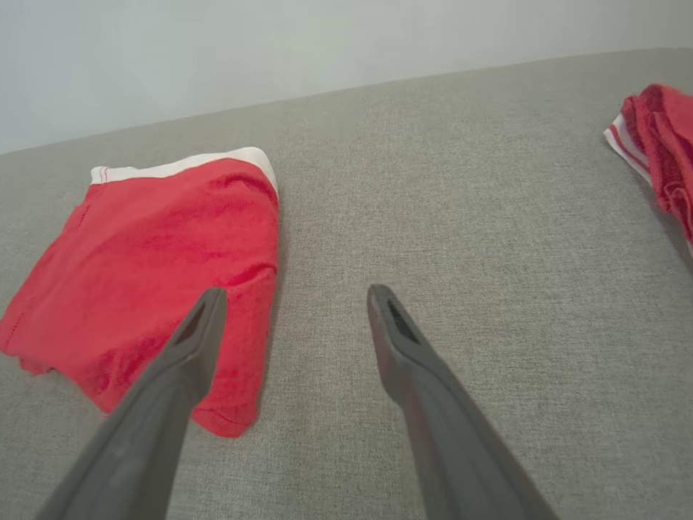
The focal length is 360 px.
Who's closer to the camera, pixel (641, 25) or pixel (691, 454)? Weighing pixel (641, 25) against pixel (691, 454) for camera distance, the nearer is pixel (691, 454).
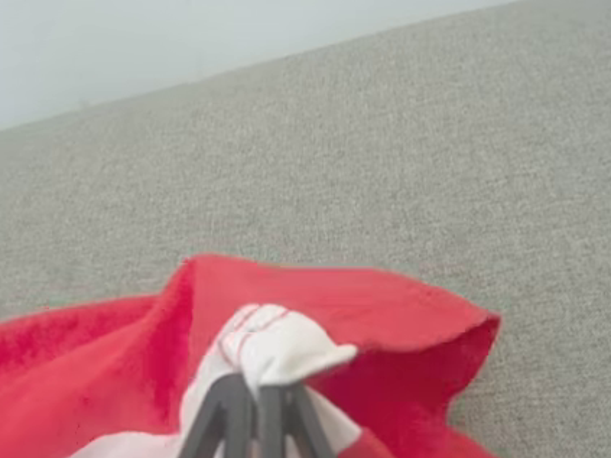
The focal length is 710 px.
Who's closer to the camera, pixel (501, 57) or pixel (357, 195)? Weighing pixel (501, 57) against pixel (357, 195) for camera distance, the nearer is pixel (357, 195).
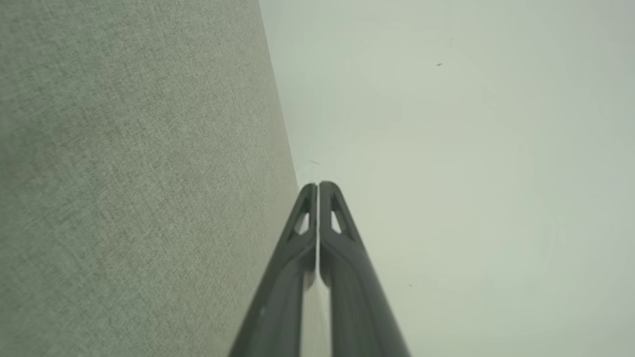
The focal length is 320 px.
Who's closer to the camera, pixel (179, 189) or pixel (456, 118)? Weighing pixel (179, 189) against pixel (456, 118) for camera distance, the nearer is pixel (179, 189).
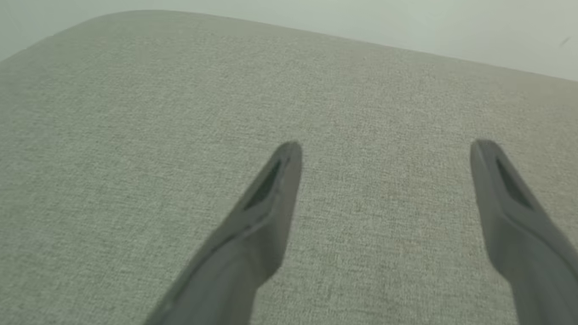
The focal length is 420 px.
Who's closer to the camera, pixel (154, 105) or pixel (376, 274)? Weighing pixel (154, 105) against pixel (376, 274) for camera distance, the nearer is pixel (376, 274).
